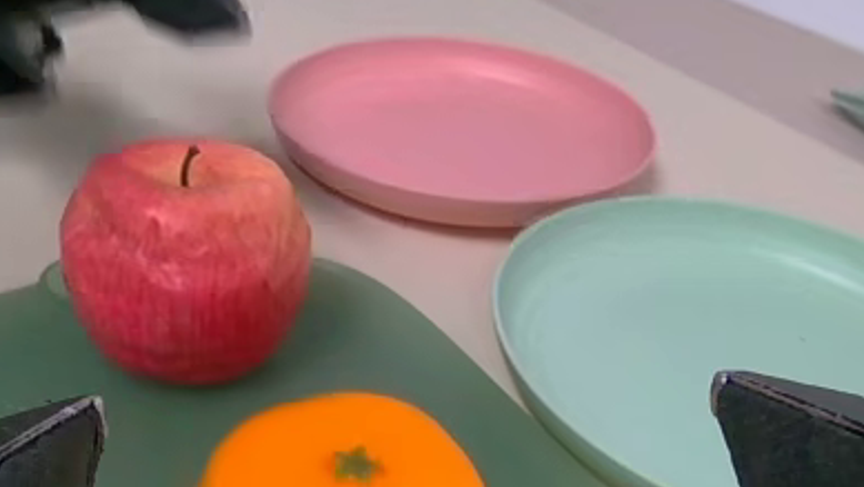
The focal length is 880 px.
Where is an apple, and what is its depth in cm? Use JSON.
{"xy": [185, 234], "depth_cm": 24.7}
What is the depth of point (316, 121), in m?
0.462
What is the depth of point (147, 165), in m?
0.268
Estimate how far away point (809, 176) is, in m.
0.460
